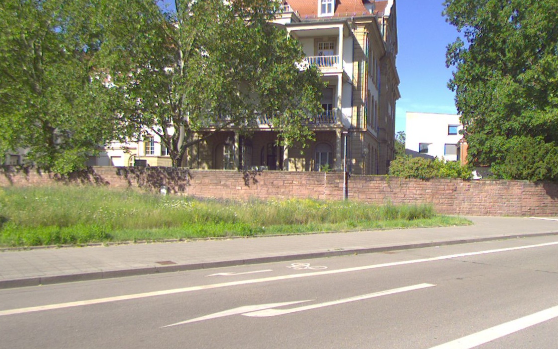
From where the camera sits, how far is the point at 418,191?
97.8 ft

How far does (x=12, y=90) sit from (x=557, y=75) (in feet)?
129

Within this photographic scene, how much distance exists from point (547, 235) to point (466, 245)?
6.17m

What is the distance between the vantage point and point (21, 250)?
10.4 metres

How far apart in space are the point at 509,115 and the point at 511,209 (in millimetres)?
8861

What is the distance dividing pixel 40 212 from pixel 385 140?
143 feet

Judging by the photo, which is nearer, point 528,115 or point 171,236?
point 171,236

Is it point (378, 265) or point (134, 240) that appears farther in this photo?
point (134, 240)

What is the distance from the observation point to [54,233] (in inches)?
436

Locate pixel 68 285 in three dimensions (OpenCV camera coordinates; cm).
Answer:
(-336, 172, 793)

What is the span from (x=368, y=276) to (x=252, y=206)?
946 centimetres

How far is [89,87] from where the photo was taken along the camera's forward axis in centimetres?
2853

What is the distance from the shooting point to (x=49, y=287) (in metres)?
7.78

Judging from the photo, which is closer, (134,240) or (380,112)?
(134,240)

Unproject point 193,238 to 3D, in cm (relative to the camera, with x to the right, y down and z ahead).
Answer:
(-227, 163, 1308)

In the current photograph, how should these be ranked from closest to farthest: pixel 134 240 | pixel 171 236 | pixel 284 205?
pixel 134 240 < pixel 171 236 < pixel 284 205

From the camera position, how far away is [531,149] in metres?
31.2

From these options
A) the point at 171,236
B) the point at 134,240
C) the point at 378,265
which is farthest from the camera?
the point at 171,236

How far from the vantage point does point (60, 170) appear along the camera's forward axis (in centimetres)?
3321

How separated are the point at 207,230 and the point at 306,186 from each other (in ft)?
56.2

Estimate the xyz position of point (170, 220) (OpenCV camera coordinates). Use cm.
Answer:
(-322, 134, 1474)

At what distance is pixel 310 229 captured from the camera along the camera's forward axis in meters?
16.1

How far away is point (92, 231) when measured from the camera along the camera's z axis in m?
11.8
